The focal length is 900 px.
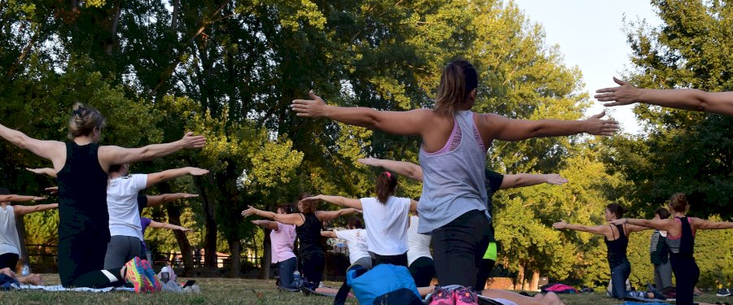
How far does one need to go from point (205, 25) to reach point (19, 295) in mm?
26161

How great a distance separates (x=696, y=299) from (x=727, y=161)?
12265 mm

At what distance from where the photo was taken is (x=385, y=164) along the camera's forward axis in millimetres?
10219

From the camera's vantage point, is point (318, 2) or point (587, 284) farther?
point (587, 284)

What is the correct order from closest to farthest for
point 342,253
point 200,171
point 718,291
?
1. point 200,171
2. point 718,291
3. point 342,253

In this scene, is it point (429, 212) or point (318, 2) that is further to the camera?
point (318, 2)

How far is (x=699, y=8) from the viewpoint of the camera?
111 feet

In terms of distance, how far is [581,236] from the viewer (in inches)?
2026

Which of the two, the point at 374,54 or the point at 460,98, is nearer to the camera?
the point at 460,98

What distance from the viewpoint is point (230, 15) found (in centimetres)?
3360

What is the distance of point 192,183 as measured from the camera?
30.9 meters

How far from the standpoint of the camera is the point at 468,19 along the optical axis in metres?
36.6

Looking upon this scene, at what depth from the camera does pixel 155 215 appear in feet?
137

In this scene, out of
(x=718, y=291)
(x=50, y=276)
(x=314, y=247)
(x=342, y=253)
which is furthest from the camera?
(x=342, y=253)

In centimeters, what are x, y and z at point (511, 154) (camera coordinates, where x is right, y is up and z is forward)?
(741, -8, 4609)

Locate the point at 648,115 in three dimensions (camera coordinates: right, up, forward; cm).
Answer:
(1064, 141, 3382)

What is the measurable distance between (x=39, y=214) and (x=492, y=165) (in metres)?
20.9

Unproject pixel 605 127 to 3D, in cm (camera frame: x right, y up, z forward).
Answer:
(202, 21, 759)

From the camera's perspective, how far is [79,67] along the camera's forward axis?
25.7 meters

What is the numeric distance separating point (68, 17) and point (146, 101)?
3691 millimetres

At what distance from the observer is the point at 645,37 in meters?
34.7

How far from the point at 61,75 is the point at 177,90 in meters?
9.80

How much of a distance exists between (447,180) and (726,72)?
28.3 meters
